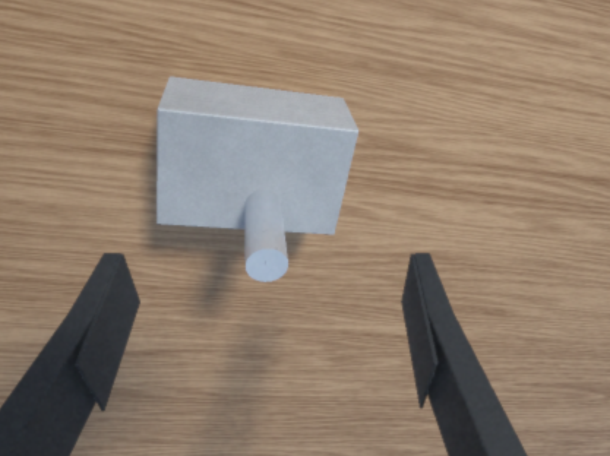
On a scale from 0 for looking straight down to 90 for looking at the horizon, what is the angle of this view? roughly 37°
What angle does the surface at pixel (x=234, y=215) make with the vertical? roughly 90°
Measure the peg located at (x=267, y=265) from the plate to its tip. roughly 0.034 metres
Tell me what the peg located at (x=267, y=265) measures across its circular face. roughly 0.013 metres
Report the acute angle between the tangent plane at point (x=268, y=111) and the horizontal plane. roughly 90°
